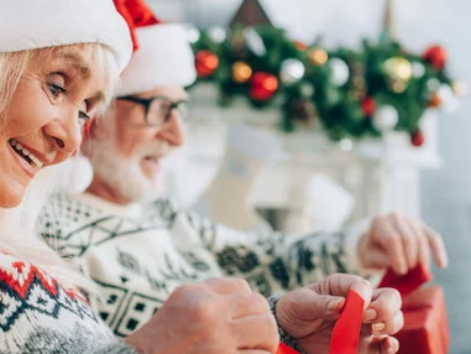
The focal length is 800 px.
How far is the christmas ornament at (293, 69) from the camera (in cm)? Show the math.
Opposite edges: (291, 58), (291, 84)
Physical size ≈ 8.7 cm
Size in the image = 84 - 58 = 26 px
Distance = focal length * physical size / size in the image = 800 * 8.7 / 26 = 267.7 cm
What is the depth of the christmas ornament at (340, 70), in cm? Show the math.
Opposite edges: (339, 58), (339, 86)
Physical size ≈ 9.9 cm
Size in the image = 86 - 58 = 28 px
Distance = focal length * physical size / size in the image = 800 * 9.9 / 28 = 282.9 cm
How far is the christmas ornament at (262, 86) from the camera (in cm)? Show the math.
Opposite edges: (263, 71), (263, 101)
Physical size ≈ 9.9 cm
Size in the image = 101 - 71 = 30 px
Distance = focal length * physical size / size in the image = 800 * 9.9 / 30 = 264.0 cm
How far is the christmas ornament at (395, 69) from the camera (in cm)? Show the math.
Opposite edges: (382, 68), (412, 68)
Physical size ≈ 10.5 cm
Size in the image = 412 - 382 = 30 px
Distance = focal length * physical size / size in the image = 800 * 10.5 / 30 = 280.0 cm
